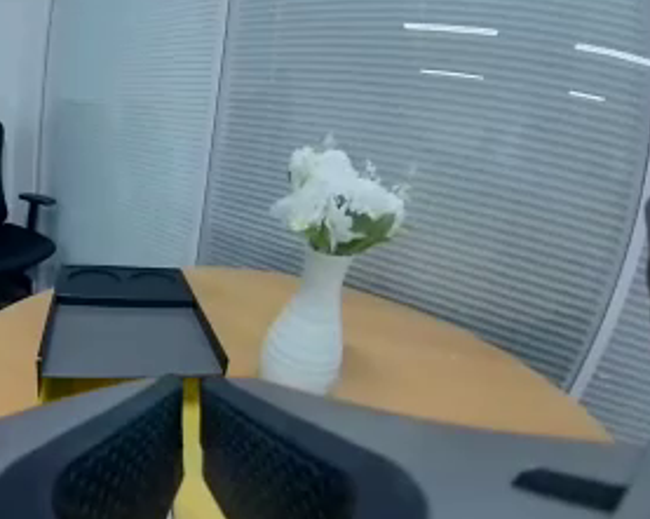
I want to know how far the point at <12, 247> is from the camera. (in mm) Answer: 1111
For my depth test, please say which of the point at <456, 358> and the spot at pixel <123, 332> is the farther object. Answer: point at <456, 358>
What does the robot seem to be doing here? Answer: It seems to be handling something yellow at a round table that has a dark box and a vase of flowers on it.
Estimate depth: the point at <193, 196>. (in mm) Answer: 1052
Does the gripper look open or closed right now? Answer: Nearly closed
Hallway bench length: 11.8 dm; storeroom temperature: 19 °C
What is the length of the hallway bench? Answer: 11.8 dm
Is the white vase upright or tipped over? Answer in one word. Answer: Upright
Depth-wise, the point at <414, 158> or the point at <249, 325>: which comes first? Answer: point at <249, 325>
